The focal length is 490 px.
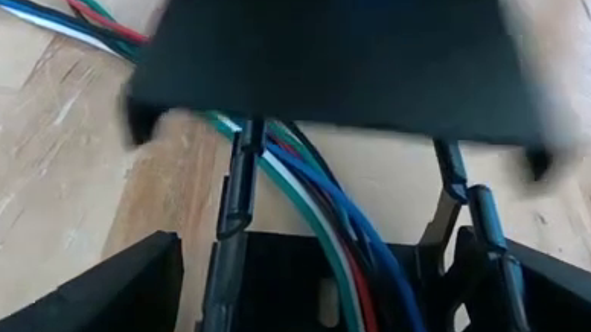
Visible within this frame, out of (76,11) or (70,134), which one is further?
(76,11)

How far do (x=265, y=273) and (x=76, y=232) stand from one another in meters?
0.051

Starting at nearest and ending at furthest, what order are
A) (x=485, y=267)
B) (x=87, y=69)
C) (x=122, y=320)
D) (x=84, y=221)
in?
1. (x=122, y=320)
2. (x=485, y=267)
3. (x=84, y=221)
4. (x=87, y=69)

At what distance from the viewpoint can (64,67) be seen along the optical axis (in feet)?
0.541

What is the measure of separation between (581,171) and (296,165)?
9.3 centimetres

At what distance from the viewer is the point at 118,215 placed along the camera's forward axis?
0.132 meters

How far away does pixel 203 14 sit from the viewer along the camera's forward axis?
8.1 cm

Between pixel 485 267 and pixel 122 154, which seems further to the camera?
pixel 122 154

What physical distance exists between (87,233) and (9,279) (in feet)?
0.068

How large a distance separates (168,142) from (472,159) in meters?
0.096

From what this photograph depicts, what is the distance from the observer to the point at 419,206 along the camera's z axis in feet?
0.473

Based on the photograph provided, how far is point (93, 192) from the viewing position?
0.136 m

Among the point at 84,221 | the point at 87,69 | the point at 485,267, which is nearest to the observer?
the point at 485,267

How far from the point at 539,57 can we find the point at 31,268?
0.190 metres

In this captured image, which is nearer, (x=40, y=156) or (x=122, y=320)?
(x=122, y=320)

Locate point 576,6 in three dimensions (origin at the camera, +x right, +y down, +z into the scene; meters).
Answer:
(0.124, -0.070, 0.219)

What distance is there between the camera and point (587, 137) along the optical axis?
169mm

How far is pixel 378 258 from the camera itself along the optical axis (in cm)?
12.2

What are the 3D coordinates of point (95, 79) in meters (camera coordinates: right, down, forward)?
(-0.067, -0.029, 0.163)

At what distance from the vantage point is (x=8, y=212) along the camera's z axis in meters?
0.129

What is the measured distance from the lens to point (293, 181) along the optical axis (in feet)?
0.442

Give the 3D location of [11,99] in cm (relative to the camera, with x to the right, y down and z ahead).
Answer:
(-9.1, -2.1, 15.4)
